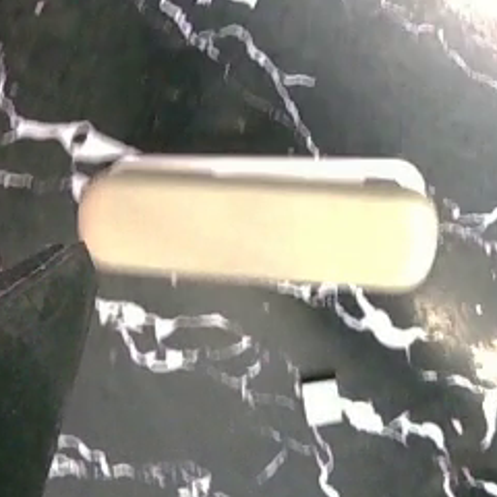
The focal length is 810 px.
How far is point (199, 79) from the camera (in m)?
0.265
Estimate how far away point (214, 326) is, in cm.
28.1
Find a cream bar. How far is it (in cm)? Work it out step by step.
Position in the image: (261, 222)
Edges: (77, 220), (437, 226)
Size in the image = √((437 - 77)² + (226 - 220)²) = 360 px
True size ≈ 10.4 cm
Depth = focal length · true size / size in the image = 810 · 10.4 / 360 = 23.4 cm
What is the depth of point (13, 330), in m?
0.114
